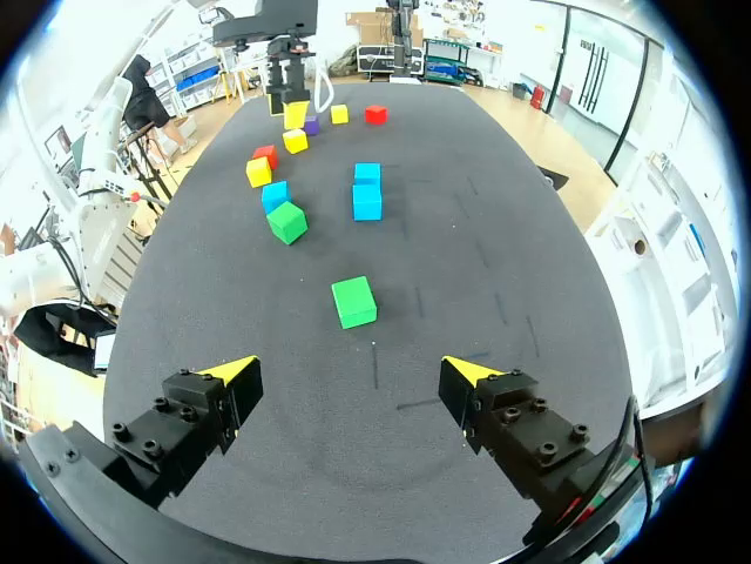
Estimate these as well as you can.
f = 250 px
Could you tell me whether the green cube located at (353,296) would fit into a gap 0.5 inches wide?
No
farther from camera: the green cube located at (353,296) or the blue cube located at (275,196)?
The blue cube
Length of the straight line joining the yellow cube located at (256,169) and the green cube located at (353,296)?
9.4 inches
